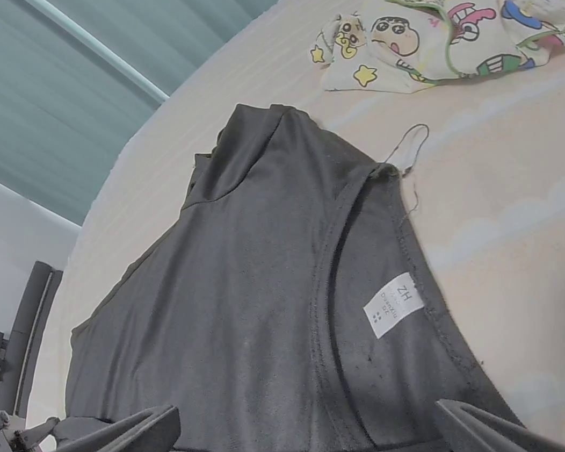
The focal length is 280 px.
Give me the range from the camera to the spot at pixel (262, 114). Give it in millimetres.
It's about 319 millimeters away.
Give me the range from the camera to the spot at pixel (548, 223). Give it in millimetres.
It's about 99 millimeters away.
Give me the range from the camera to the spot at pixel (301, 108). Give it in millimetres.
It's about 295 millimeters away.
Give me the range from the camera to the spot at pixel (396, 449). Give it in millimetres.
It's about 88 millimeters away.
